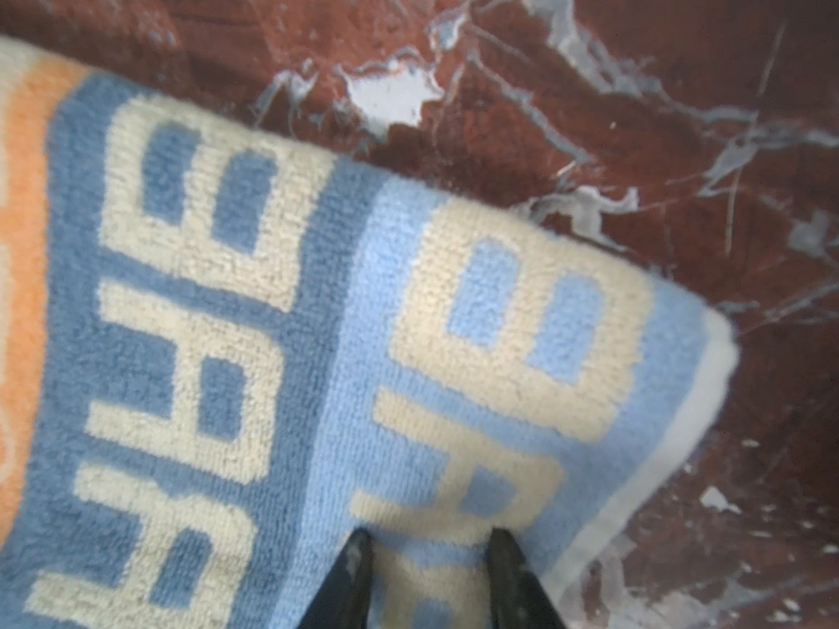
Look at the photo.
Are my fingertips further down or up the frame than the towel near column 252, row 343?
The fingertips are further down in the frame.
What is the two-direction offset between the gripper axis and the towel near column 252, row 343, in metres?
Move the gripper 0.036 metres to the left and 0.050 metres up.
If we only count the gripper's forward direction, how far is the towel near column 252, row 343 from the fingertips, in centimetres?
0.9 centimetres in the pointing direction.
